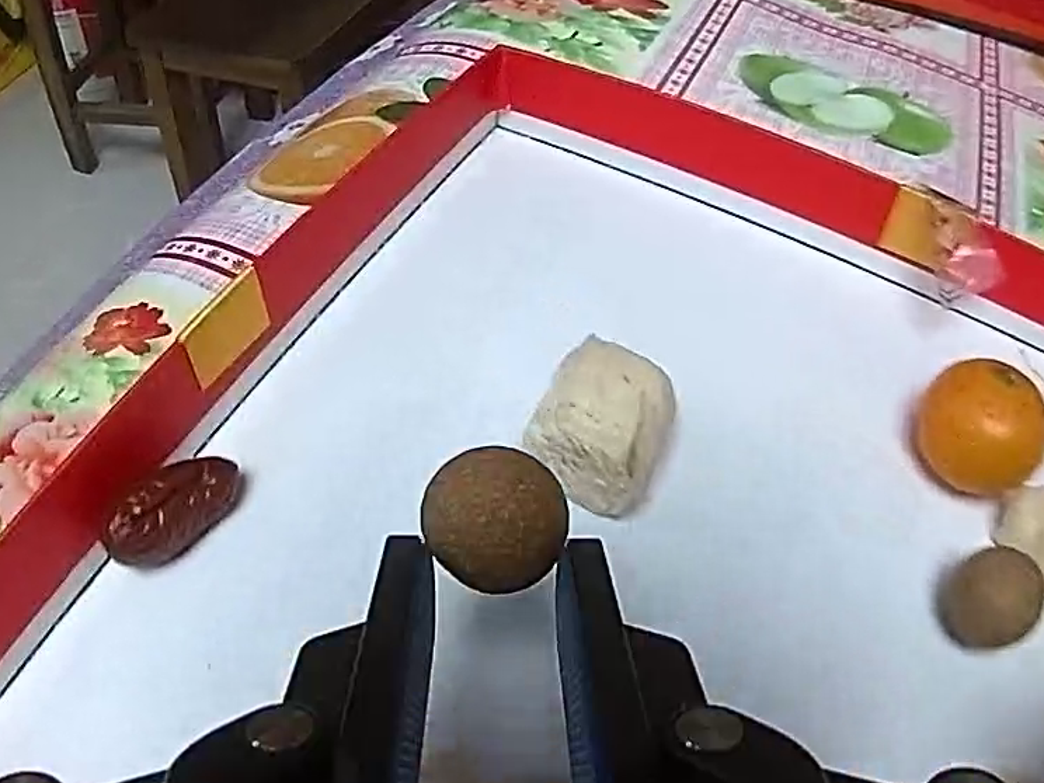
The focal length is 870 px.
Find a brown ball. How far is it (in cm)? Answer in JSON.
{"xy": [498, 519], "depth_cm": 11.8}
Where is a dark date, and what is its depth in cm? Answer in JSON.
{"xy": [170, 507], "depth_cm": 16.2}
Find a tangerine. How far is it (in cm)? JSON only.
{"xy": [981, 418], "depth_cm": 16.9}
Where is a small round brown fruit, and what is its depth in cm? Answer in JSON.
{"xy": [989, 602], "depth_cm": 14.6}
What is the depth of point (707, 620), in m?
0.16
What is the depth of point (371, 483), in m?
0.18
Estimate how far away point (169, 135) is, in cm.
107.4
